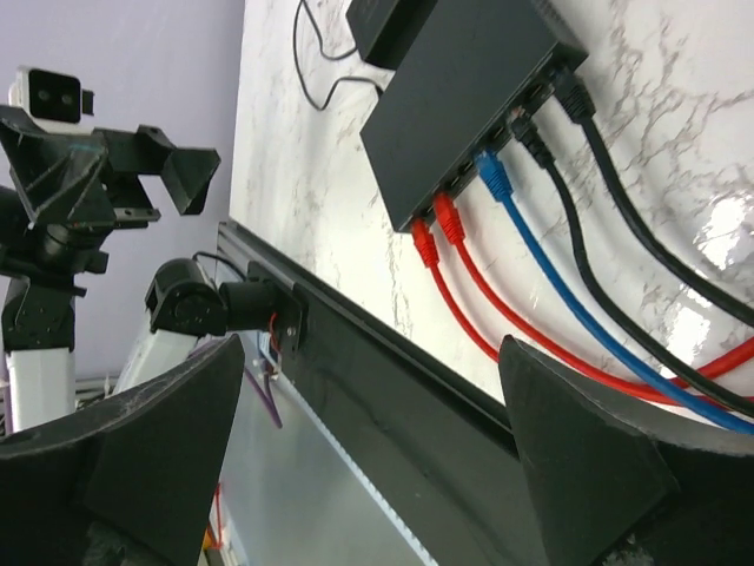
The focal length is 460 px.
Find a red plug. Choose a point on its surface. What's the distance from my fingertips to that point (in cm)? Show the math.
Where the fingertips would meet: at (368, 348), depth ≈ 14.9 cm
Red plug: at (445, 211), depth ≈ 29.8 cm
Forward = object depth - fingertip depth = 29.8 - 14.9 = 14.9 cm
Right of the fingertips ≈ 4.8 cm
Down from the fingertips ≈ -6.7 cm
Total distance = √(forward² + right² + down²) = √(14.9² + 4.8² + (-6.7)²) = 17.0 cm
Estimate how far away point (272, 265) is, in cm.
60.8
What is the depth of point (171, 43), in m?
0.72
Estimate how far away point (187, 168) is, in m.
0.40
